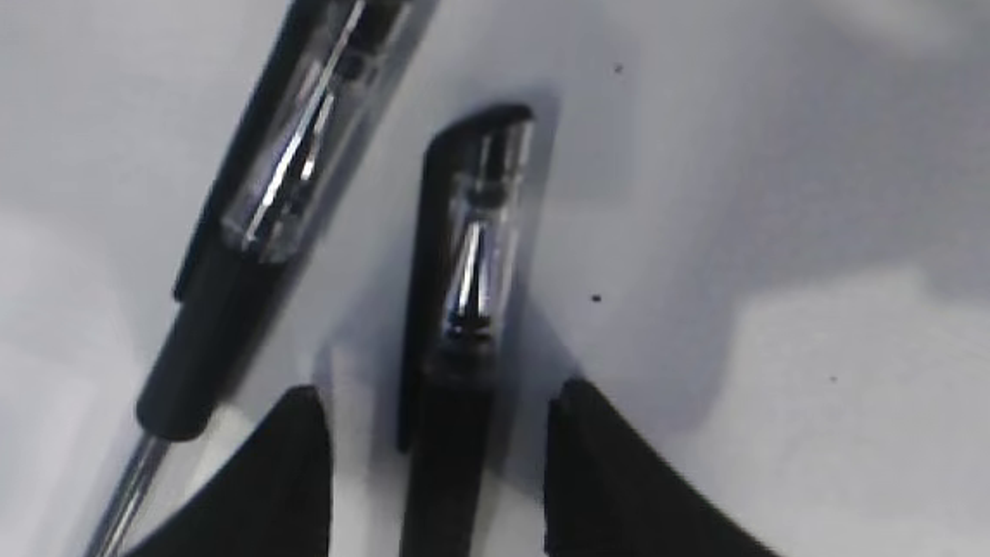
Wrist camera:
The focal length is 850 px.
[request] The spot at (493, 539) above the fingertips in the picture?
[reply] no
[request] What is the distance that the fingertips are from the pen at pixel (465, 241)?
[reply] ~2.9 cm
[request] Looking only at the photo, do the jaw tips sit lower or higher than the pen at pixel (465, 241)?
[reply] lower
